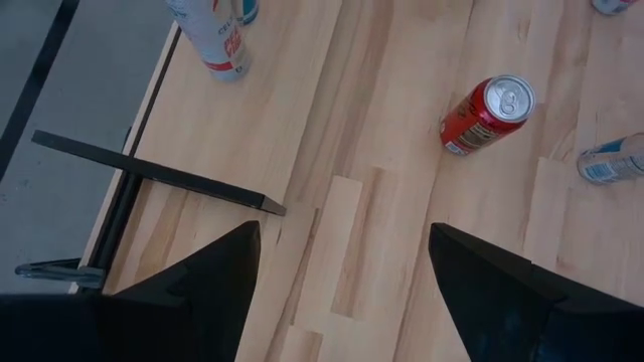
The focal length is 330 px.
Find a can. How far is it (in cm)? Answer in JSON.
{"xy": [493, 112], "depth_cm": 34.0}
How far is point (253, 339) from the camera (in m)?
0.414
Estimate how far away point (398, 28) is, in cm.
48.7
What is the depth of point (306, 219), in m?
0.439
